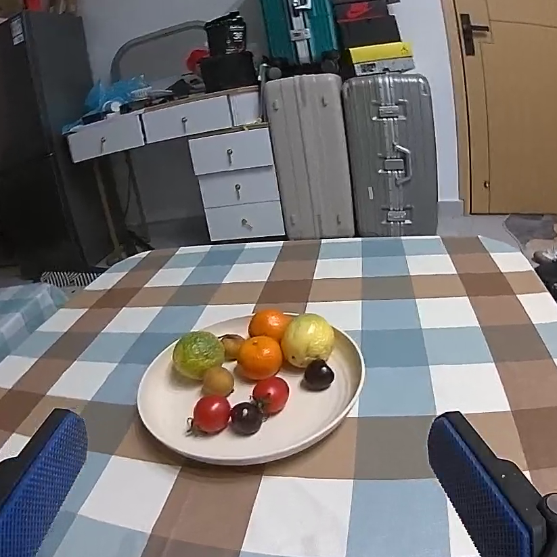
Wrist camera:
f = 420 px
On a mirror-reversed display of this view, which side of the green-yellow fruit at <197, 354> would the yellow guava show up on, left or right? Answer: left
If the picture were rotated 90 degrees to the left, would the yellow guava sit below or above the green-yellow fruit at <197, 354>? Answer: above
